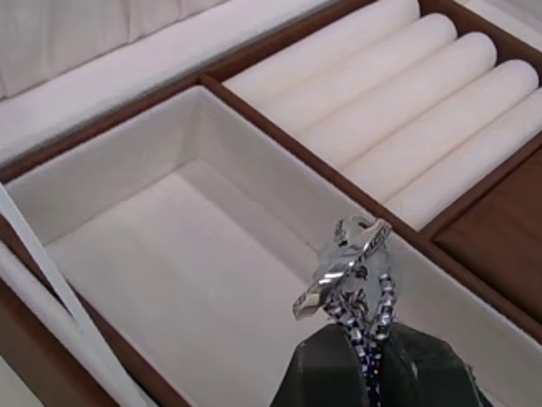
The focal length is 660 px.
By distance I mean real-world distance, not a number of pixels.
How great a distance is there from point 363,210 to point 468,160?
3.7cm

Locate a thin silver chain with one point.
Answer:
(348, 273)

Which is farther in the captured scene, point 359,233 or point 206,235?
point 206,235

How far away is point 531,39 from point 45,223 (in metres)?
0.192

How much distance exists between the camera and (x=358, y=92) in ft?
0.597

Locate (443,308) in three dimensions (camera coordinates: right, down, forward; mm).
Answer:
(38, 23, 143)

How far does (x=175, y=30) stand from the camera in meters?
0.194

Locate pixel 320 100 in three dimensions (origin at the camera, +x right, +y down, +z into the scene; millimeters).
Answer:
(13, -27, 177)

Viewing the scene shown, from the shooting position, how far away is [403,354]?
0.080m

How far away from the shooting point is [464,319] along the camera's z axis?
13.9 cm

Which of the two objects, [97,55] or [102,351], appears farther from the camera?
[97,55]

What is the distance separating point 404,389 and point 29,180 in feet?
0.366

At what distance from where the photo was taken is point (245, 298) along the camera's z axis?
16.3cm

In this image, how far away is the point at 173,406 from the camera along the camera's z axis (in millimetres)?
111

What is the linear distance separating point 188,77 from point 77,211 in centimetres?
4.5

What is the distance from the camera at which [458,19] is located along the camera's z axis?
0.203m

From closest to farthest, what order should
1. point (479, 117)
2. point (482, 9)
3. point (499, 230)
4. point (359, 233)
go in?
1. point (359, 233)
2. point (499, 230)
3. point (479, 117)
4. point (482, 9)

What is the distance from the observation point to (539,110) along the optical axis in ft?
0.591
